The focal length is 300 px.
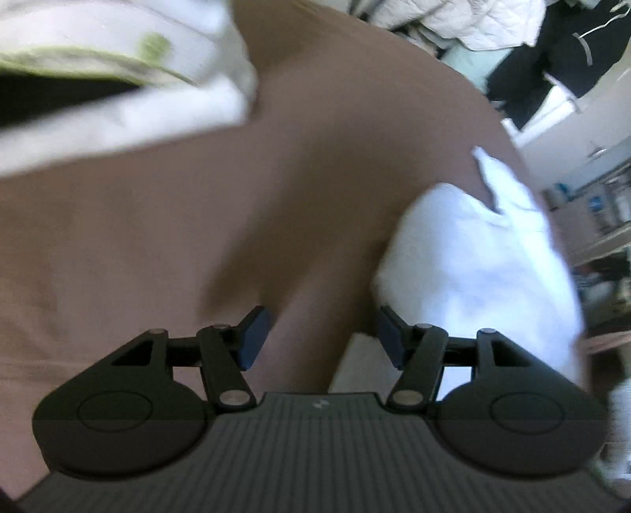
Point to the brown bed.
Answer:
(245, 205)

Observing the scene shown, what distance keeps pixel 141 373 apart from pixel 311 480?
0.052 m

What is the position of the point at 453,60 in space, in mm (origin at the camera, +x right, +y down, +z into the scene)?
(528, -739, 901)

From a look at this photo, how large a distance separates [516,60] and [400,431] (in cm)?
133.5

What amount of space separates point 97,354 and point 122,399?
0.075 metres

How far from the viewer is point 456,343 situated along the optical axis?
0.091 meters

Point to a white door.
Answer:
(571, 133)

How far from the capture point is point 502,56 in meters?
0.778

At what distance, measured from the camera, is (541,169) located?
235.2 centimetres

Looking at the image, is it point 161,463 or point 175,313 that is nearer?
point 161,463

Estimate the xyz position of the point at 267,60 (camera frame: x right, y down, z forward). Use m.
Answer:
(-0.052, -0.183, 0.243)

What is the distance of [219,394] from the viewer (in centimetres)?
6.1

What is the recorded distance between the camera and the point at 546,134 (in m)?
2.269

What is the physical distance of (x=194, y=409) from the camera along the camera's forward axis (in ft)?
0.176

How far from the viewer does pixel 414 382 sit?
67 millimetres

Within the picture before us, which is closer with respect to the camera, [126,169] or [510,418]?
[510,418]

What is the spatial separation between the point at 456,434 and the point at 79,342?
146 millimetres

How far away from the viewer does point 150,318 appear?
0.405 feet

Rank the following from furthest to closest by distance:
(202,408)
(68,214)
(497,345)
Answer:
1. (68,214)
2. (497,345)
3. (202,408)
